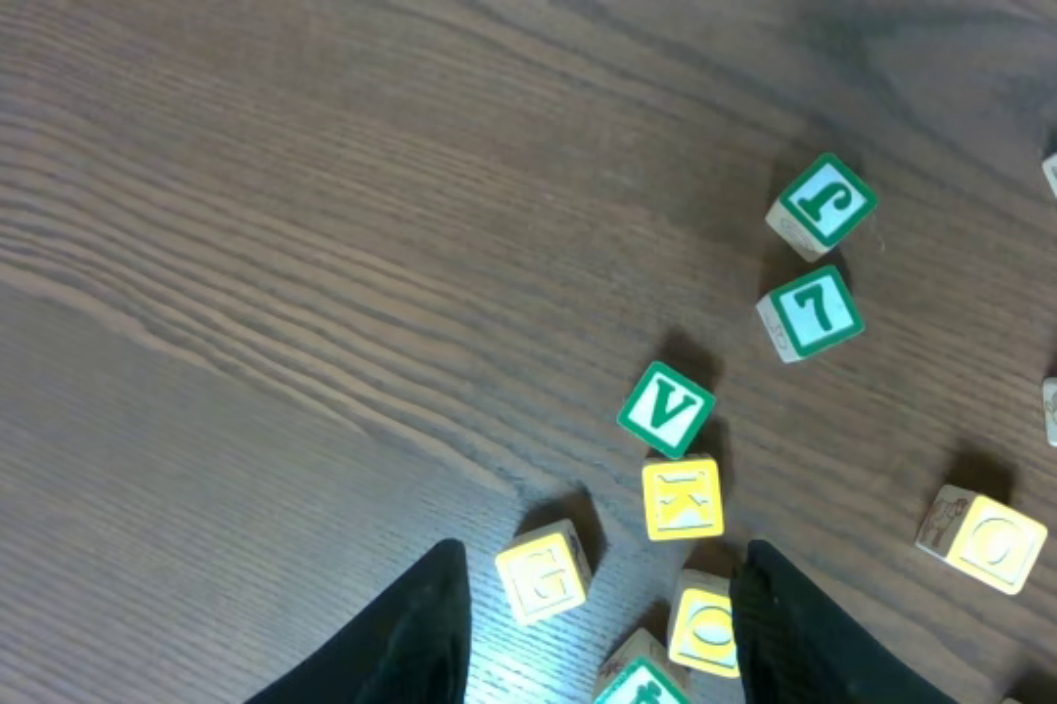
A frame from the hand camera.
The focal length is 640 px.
Measured across, the yellow-edged block at pixel <541, 564> comes to 0.034 metres.
The estimated width of the yellow block at pixel <680, 482> is 0.030 metres.
The distance from the yellow-edged block at pixel <541, 564> to the yellow block at pixel <680, 482> is 0.065 metres.
